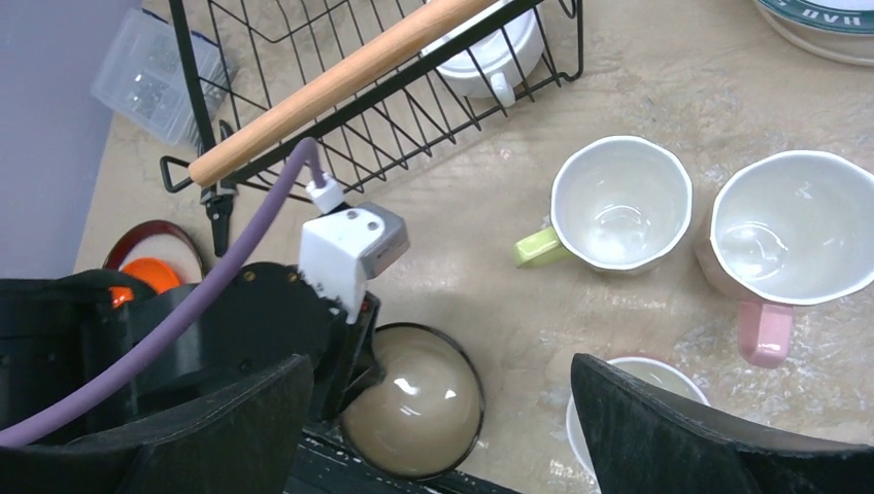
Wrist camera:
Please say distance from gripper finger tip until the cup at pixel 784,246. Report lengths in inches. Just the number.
11.7

